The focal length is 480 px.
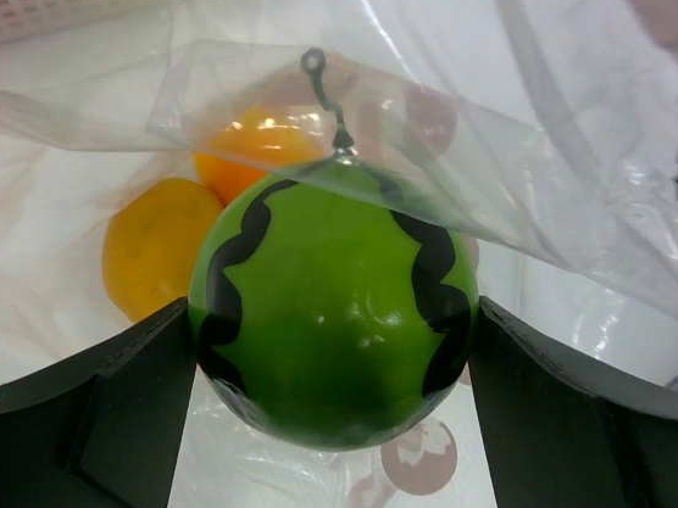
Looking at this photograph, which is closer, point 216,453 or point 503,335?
point 503,335

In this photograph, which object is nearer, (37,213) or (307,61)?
(37,213)

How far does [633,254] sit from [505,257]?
0.108 meters

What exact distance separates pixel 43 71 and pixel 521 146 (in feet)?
1.030

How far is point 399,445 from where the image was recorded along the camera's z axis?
0.274 m

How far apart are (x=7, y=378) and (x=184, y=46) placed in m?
0.213

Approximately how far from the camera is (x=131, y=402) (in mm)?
97

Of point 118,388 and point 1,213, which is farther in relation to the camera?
point 1,213

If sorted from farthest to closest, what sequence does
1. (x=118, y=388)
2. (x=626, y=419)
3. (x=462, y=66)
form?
(x=462, y=66)
(x=118, y=388)
(x=626, y=419)

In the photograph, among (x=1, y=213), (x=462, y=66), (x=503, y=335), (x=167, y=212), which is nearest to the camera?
(x=503, y=335)

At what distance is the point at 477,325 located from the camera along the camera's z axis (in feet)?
0.432

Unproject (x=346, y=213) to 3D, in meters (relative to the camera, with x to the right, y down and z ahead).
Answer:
(0.002, -0.010, 0.113)

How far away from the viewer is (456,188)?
32.3cm

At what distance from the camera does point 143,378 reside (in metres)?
0.103

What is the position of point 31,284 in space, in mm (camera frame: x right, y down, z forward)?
(-161, 16, 243)

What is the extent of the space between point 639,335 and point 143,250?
1.076 ft

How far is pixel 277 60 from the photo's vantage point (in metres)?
0.309

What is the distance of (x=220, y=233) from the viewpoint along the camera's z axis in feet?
0.399

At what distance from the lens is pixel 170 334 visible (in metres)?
0.119

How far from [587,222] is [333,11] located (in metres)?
0.235

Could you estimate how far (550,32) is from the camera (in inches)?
14.95

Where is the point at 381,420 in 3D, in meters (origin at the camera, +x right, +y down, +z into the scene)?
(0.010, 0.039, 0.112)
